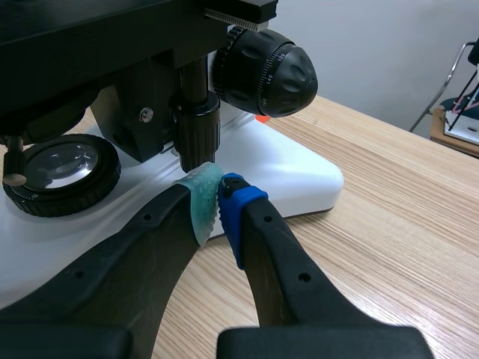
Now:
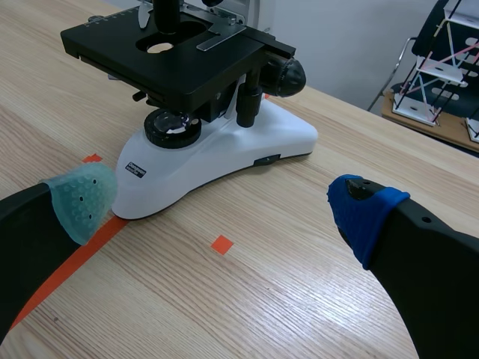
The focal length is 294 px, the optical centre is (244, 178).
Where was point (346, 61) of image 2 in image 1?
[383, 75]
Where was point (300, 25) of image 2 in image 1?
[329, 35]
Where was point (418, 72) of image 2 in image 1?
[478, 85]
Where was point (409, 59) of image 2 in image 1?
[464, 69]
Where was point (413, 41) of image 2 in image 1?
[470, 47]
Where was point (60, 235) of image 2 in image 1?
on the gripper
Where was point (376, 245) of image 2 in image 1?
on the gripper
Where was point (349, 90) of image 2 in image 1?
[387, 107]
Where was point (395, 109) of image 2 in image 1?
[448, 130]
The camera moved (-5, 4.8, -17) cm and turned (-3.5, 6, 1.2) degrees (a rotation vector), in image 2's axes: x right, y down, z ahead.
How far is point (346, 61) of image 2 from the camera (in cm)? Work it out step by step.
Same point in image 1: (383, 75)
Lens distortion: small
With the camera's turn undone = (383, 75) rotated by (3.5, -6, -1.2) degrees = (347, 57)
Disparity in y = 57 - 61 = -4 px, too small to triangulate
Estimated depth ~ 135.1 cm
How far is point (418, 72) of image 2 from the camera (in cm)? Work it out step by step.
Same point in image 1: (478, 85)
Lens distortion: too large to triangulate
Estimated depth ~ 98.1 cm
